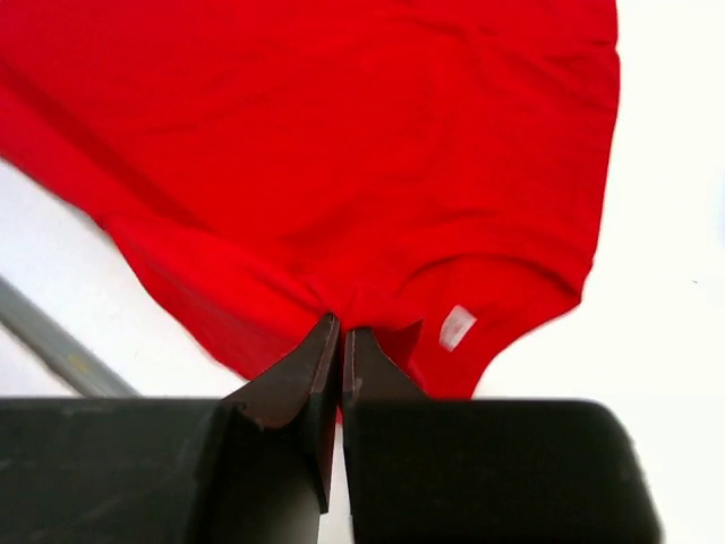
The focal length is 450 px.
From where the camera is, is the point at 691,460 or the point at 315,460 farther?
the point at 691,460

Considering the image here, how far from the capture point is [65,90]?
39.9 centimetres

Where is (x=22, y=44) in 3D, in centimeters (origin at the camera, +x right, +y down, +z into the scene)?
(-31.9, -21.9, 41.2)

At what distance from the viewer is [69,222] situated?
0.39 meters

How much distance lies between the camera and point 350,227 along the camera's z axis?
0.34 metres

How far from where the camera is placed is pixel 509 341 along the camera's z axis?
30.4 cm

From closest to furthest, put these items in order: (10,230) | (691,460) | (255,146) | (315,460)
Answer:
(315,460) → (691,460) → (255,146) → (10,230)

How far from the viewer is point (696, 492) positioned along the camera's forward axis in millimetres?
275

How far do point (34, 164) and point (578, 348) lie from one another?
47.5 centimetres

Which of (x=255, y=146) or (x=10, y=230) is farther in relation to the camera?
(x=10, y=230)

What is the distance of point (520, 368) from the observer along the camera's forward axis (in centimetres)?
30.2

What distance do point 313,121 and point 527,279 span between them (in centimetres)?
20.0

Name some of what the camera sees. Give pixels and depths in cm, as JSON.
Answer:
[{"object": "white label", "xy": [455, 326], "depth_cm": 30.9}]

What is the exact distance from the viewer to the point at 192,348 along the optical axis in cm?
35.2

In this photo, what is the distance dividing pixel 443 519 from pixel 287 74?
1.231 ft

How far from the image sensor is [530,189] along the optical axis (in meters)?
0.31

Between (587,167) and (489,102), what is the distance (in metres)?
0.08

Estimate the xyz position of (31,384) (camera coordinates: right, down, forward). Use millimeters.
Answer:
(-285, 91, 376)
